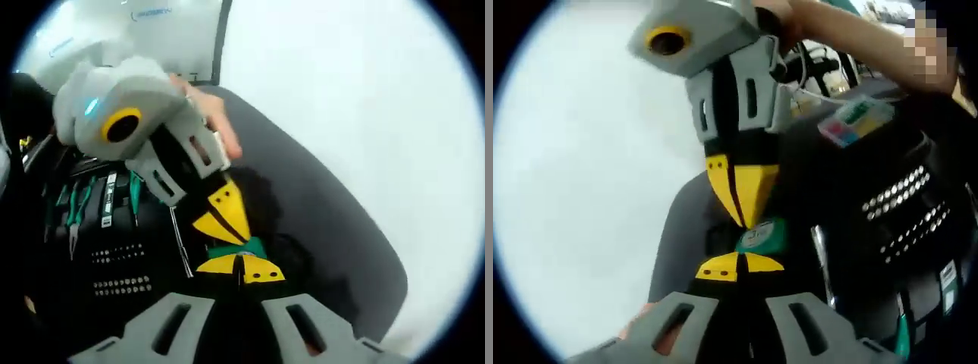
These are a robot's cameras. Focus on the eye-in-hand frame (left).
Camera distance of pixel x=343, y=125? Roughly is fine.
Roughly 11in
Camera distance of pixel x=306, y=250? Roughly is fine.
Roughly 7in
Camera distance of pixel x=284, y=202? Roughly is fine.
Roughly 9in
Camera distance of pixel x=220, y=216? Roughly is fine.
Roughly 5in
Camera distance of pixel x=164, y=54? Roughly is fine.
Roughly 26in
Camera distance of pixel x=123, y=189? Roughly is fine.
Roughly 7in
